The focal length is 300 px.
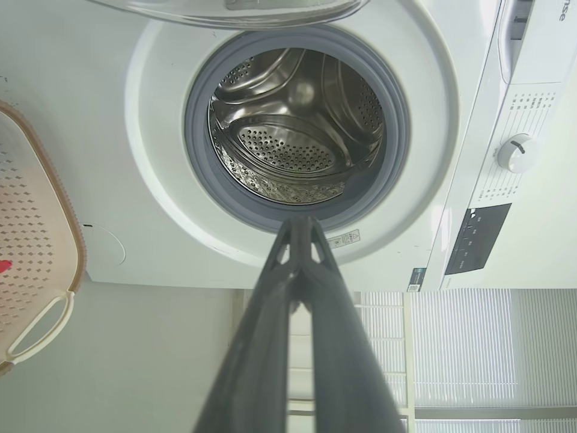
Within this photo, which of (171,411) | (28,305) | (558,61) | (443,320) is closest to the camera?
(558,61)

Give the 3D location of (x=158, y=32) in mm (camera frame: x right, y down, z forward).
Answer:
(-171, -242, 385)

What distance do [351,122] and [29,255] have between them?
2.413 ft

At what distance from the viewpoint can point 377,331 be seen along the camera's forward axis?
70.51 inches

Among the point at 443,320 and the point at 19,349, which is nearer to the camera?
the point at 19,349

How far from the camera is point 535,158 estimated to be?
42.3 centimetres

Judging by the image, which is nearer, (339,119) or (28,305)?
(28,305)

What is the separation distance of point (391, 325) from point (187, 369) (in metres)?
1.20

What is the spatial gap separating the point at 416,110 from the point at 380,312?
164.1 centimetres

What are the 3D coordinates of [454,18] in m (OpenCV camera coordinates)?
(0.199, -0.238, 0.331)

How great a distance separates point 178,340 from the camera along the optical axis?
3.741 ft

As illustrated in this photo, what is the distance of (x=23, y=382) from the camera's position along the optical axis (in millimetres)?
535

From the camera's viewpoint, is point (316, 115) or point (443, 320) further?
point (443, 320)

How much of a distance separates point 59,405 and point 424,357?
176.8 cm

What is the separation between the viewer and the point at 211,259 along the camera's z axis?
588 mm

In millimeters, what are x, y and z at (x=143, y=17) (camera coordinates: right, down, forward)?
(-181, -249, 363)

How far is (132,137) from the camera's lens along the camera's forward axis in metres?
0.46

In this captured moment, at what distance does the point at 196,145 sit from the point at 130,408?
0.81 m

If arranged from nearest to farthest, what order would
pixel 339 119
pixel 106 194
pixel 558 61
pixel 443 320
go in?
pixel 558 61, pixel 106 194, pixel 339 119, pixel 443 320

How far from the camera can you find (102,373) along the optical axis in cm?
74.1

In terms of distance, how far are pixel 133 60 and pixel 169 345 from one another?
0.97 meters

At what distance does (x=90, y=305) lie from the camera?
2.311 feet

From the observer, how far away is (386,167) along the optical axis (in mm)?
467
